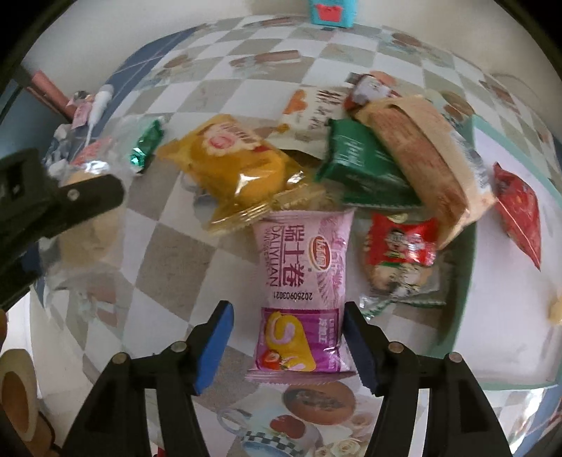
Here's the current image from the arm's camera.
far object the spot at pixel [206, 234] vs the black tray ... not in view
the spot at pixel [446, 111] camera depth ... 0.152 m
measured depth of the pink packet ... 0.103 m
